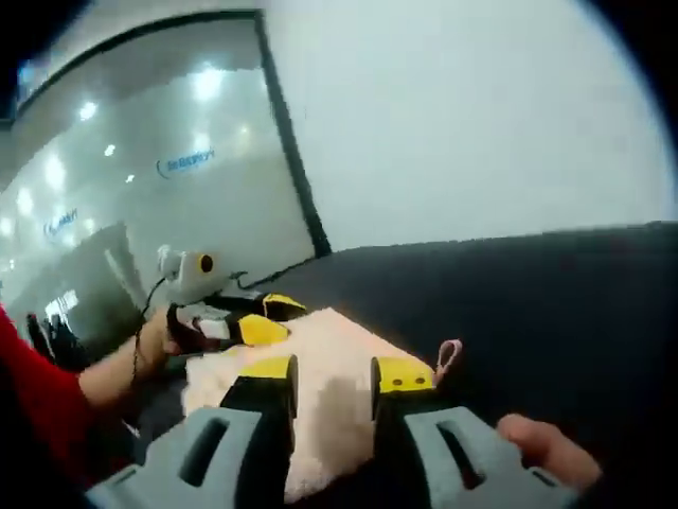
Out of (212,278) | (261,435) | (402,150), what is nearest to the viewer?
(261,435)

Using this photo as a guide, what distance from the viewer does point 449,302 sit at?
0.237 m

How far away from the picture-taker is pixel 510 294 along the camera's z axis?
0.192 metres

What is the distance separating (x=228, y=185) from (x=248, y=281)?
392 millimetres

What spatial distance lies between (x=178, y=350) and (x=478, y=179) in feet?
2.039

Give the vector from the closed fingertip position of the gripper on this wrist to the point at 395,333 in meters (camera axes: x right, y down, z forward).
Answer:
(0.050, 0.029, 0.095)

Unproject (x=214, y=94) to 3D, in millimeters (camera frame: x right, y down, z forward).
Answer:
(-549, -707, 692)

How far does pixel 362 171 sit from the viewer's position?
2.151ft

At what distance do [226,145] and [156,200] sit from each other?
0.359 meters

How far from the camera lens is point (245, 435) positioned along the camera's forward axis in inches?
1.73

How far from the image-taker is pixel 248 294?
28.7 cm

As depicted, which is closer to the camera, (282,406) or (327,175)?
(282,406)

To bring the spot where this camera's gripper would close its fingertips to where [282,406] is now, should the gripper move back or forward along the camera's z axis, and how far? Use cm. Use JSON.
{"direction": "back", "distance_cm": 6.6}

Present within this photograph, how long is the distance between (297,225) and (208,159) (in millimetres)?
477

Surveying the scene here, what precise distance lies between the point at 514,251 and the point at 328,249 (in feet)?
2.506

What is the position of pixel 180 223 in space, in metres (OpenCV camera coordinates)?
(-0.585, -0.115, 0.678)

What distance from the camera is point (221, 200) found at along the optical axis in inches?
30.17

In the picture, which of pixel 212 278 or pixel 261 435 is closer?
pixel 261 435

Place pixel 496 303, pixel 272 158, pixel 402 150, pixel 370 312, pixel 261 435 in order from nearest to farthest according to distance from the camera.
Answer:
pixel 261 435
pixel 496 303
pixel 370 312
pixel 402 150
pixel 272 158

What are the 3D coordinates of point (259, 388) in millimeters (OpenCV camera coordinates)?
(-31, 52, 72)

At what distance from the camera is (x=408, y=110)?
44.6 centimetres

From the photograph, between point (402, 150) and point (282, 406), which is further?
point (402, 150)

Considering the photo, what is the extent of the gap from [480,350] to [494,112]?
430mm

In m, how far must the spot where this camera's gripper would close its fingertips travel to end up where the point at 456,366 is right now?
0.086

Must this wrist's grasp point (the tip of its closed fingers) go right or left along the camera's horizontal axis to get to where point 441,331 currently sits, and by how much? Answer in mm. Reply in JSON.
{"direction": "right", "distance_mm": 90}

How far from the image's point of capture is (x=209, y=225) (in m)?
0.742

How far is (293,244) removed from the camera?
941 mm
